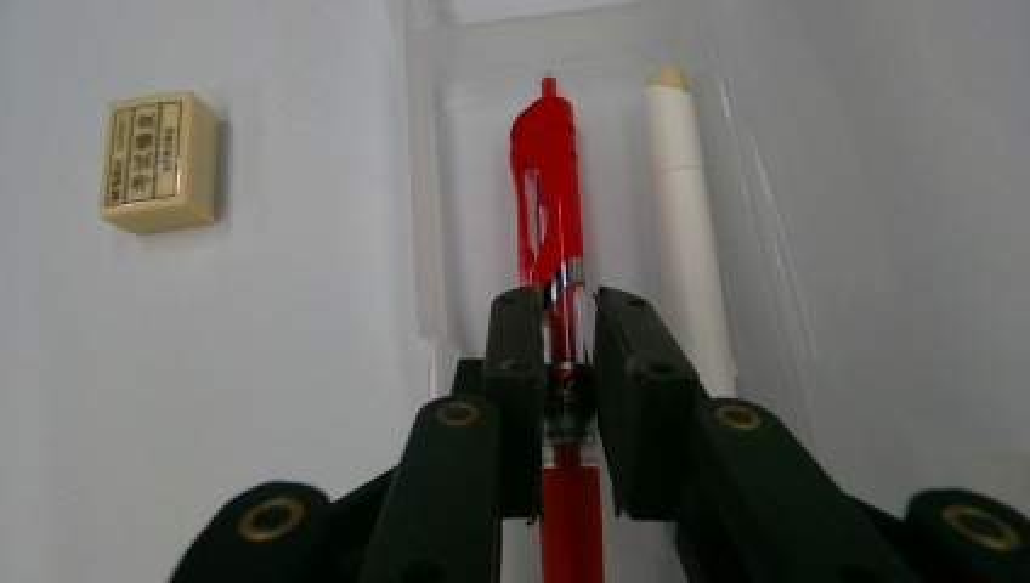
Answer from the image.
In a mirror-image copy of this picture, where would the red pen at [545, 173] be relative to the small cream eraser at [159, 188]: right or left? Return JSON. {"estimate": "left"}
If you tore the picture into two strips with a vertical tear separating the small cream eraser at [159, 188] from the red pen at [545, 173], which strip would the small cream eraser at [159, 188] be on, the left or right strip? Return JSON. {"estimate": "left"}
